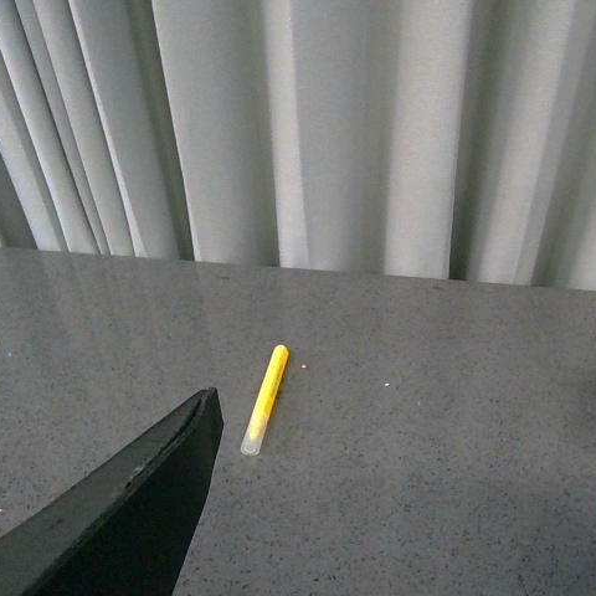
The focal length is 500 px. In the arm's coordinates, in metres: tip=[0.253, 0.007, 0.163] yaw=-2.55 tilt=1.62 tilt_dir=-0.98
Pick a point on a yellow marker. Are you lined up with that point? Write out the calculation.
Yellow marker: pixel (252, 440)
Going straight down, the gripper lands: below the picture
Error right in the picture ≈ -0.099 m
Error up in the picture ≈ 0.233 m
Picture right, in the arm's axes = (cos(yaw), sin(yaw)) = (cos(-2.55), sin(-2.55)) = (-0.830, -0.558)
Picture up, in the arm's axes = (-sin(yaw), cos(yaw)) = (0.558, -0.830)
Move = error right × picture right + error up × picture up = -0.099 × (-0.830, -0.558) + 0.233 × (0.558, -0.830) = (0.212, -0.138) m
Goal = tip + move = (0.253, 0.007) + (0.212, -0.138) = (0.465, -0.131) m
Length of the move = √(0.212² + (-0.138)²) = 0.253 m
Lined up (within 0.02 m)? 0.253 ≥ 0.02, so no
